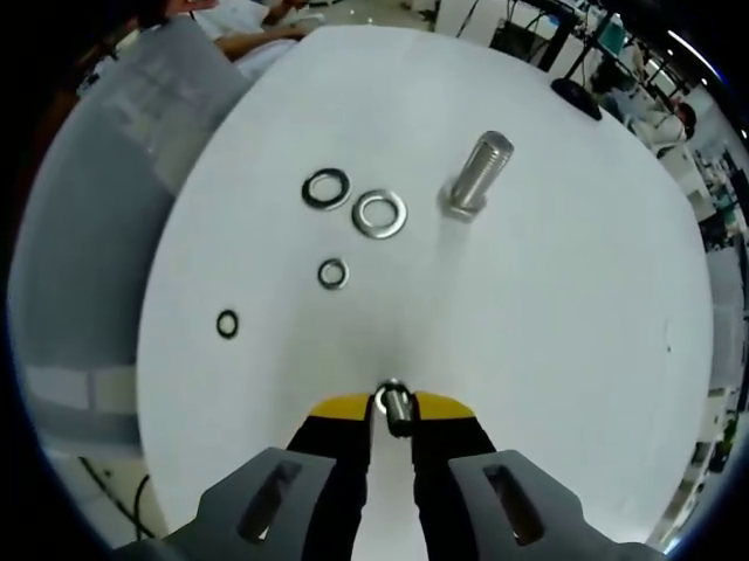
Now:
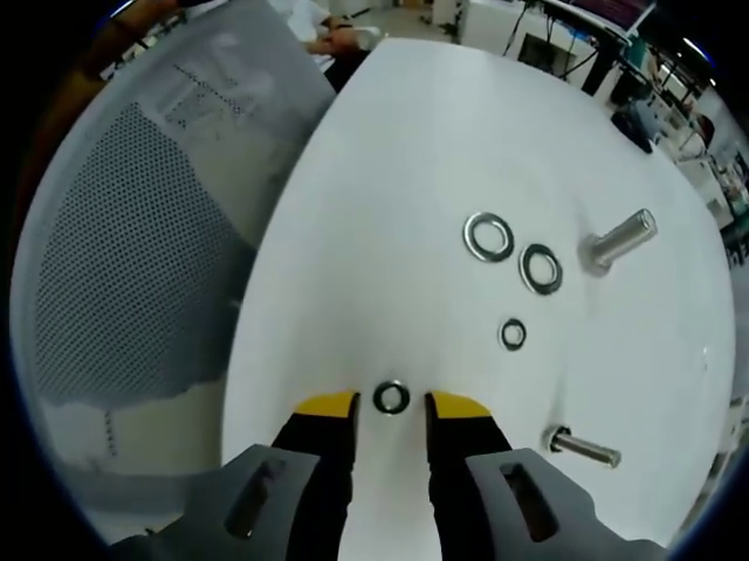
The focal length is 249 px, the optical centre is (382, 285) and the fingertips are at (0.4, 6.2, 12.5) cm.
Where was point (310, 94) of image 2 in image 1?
[228, 89]
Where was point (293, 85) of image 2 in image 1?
[212, 85]
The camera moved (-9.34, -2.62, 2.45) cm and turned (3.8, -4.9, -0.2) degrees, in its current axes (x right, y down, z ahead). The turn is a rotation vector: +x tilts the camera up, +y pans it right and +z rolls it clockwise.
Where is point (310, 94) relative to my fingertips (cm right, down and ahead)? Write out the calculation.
In image 1: (228, 89)
Lens distortion: too large to triangulate
Depth by eye ≈ 18.1 cm
Right of the camera ≈ -7.0 cm
Down from the camera ≈ -18.7 cm
From the fingertips = (right, down, depth) - fingertips = (-7.0, -18.7, 18.1) - (0.4, 6.2, 12.5) = (-7.4, -24.9, 5.6) cm
Between the fingers? no
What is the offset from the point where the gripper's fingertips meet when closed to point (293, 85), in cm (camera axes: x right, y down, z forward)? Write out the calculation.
In image 1: (212, 85)
Lens distortion: too large to triangulate
Depth by eye ≈ 16.2 cm
Right of the camera ≈ -8.2 cm
Down from the camera ≈ -18.5 cm
From the fingertips = (right, down, depth) - fingertips = (-8.2, -18.5, 16.2) - (0.4, 6.2, 12.5) = (-8.6, -24.7, 3.7) cm
Between the fingers? no
